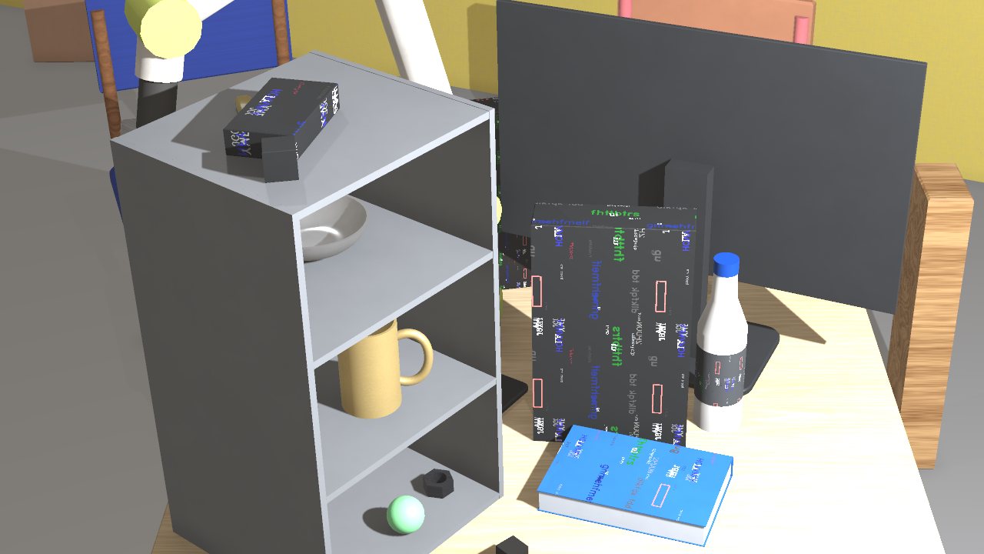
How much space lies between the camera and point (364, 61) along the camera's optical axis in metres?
5.051

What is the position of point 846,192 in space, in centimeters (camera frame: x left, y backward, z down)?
(-42.5, -190.0, -10.1)

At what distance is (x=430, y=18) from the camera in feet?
15.947

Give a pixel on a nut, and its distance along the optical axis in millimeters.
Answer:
(438,483), 1841 millimeters

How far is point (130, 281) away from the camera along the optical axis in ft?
12.998

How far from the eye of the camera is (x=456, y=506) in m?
1.831

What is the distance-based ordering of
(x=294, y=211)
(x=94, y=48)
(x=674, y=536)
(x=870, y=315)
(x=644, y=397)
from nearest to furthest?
(x=294, y=211) < (x=674, y=536) < (x=644, y=397) < (x=94, y=48) < (x=870, y=315)

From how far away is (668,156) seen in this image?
1984mm

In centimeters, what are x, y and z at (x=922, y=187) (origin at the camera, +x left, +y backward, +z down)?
(-80.5, -297.0, -16.8)

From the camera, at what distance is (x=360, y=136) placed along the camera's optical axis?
155.8cm

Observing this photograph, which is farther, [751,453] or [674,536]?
[751,453]

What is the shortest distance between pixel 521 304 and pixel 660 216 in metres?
0.459

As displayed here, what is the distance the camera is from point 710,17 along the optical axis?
3.273 m

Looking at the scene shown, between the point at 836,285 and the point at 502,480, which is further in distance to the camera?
the point at 836,285

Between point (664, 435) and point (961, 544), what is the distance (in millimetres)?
1348

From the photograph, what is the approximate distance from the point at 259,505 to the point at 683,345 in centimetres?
52.9

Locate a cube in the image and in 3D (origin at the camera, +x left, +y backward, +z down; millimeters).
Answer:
[279,158], at (196, -1466, -109)

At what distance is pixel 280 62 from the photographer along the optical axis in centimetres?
348.3

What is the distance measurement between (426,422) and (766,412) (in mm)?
507
